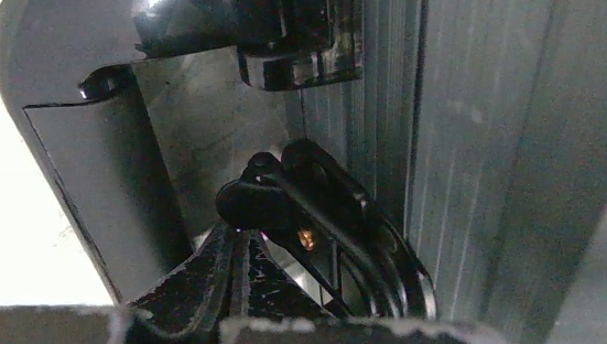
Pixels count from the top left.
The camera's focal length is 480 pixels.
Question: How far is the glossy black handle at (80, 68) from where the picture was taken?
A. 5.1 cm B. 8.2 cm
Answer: B

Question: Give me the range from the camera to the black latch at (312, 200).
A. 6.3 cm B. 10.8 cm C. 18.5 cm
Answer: B

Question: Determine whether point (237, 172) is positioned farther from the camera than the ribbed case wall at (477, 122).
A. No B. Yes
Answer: B

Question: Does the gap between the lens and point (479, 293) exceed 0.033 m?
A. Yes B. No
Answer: A

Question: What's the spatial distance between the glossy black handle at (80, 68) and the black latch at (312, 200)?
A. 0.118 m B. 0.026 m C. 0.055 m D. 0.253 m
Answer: C

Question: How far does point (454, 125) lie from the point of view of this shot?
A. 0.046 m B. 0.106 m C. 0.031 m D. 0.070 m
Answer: D

